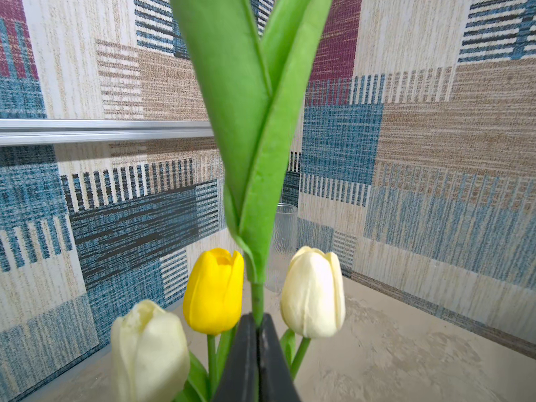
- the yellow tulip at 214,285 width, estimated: 3.1 centimeters
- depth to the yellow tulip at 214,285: 12.5 centimeters
